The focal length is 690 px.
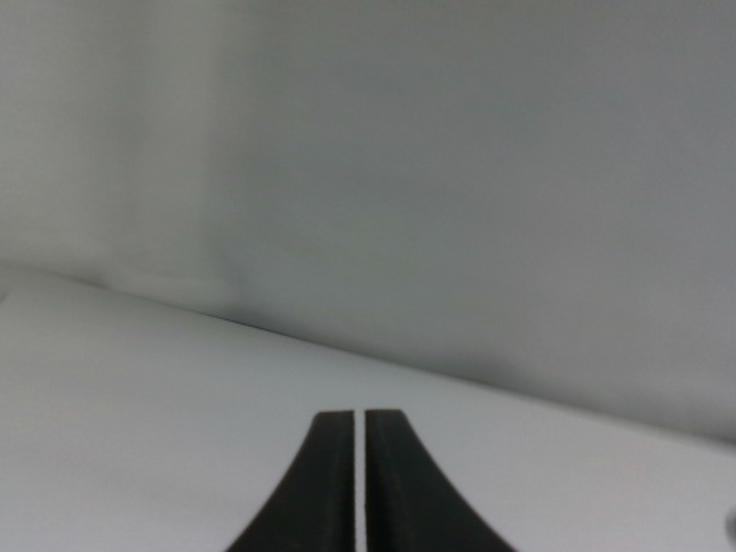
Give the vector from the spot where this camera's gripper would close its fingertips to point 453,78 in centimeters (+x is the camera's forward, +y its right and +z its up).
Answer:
(39.8, 6.2, 17.8)

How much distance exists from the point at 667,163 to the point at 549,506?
0.863ft

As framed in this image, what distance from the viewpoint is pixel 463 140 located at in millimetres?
538

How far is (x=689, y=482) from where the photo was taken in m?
0.56

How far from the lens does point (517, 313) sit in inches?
23.79

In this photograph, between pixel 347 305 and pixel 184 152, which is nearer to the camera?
pixel 184 152

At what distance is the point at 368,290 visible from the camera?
0.62 m

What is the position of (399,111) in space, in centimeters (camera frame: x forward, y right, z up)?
(53.7, 2.4, 12.7)

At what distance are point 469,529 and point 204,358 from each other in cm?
55.6

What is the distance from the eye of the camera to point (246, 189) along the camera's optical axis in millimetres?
597

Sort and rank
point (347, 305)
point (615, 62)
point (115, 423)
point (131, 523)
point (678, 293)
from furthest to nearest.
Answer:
point (347, 305), point (678, 293), point (115, 423), point (615, 62), point (131, 523)

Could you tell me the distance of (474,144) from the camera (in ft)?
1.76

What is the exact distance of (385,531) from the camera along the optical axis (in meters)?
0.09

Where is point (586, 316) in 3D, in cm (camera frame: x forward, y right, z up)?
(59.3, 18.2, -3.4)

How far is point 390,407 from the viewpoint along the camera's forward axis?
1.931 feet

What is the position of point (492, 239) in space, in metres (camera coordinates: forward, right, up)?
(0.574, 0.102, 0.029)

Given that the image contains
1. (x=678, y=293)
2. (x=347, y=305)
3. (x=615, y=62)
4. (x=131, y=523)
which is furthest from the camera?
(x=347, y=305)

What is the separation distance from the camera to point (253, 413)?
1.838 ft

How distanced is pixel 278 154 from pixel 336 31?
0.11 m

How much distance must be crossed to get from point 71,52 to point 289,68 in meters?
0.19

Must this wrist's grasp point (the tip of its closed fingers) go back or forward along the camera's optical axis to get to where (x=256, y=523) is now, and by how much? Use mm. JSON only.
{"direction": "back", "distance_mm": 38}

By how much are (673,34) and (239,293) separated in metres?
0.41

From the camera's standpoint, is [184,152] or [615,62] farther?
[184,152]

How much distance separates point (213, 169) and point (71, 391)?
0.719ft

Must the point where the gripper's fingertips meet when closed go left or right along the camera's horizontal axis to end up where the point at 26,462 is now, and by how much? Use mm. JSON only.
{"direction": "left", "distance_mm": 241}

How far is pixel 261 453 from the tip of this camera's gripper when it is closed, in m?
0.42

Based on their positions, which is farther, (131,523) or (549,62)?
(549,62)
